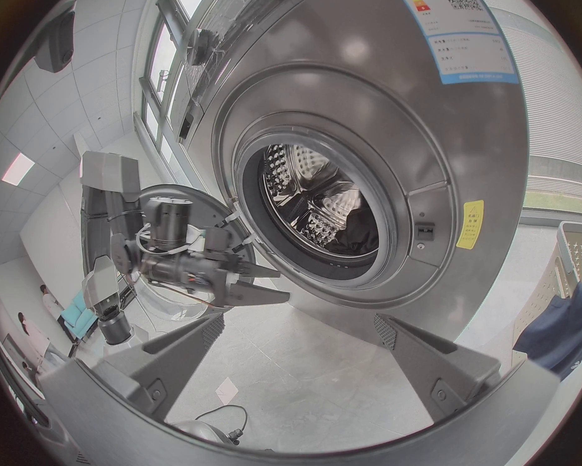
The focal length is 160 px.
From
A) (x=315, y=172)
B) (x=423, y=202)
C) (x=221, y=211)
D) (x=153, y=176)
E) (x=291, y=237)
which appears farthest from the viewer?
(x=153, y=176)

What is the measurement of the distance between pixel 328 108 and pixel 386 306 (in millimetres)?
322

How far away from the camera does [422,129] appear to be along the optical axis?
9.1 cm

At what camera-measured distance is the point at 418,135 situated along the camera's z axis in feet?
0.316

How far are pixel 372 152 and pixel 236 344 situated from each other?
2.765ft

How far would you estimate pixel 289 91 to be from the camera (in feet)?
0.455

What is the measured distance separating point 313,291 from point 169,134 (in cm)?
296.1

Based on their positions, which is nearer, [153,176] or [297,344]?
[297,344]

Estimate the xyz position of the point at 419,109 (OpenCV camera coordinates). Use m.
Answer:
(0.096, -0.093, 0.082)

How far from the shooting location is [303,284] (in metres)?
0.443

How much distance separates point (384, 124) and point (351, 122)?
1.21 inches

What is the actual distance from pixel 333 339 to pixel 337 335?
21mm

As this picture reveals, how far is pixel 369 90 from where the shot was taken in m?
0.097

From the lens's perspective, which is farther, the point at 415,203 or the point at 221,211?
the point at 221,211

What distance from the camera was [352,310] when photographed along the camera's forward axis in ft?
1.152

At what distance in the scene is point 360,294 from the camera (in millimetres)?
299

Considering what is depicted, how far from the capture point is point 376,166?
0.142m

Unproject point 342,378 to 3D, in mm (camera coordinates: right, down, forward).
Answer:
(156, 446, 381)

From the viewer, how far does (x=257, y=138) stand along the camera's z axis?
208mm

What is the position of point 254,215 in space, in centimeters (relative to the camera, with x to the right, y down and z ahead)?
(-8.8, -4.2, 38.0)

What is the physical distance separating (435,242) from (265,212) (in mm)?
356

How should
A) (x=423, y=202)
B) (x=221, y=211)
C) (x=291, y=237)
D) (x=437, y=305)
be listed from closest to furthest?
(x=423, y=202)
(x=437, y=305)
(x=221, y=211)
(x=291, y=237)

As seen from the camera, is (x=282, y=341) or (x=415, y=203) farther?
(x=282, y=341)
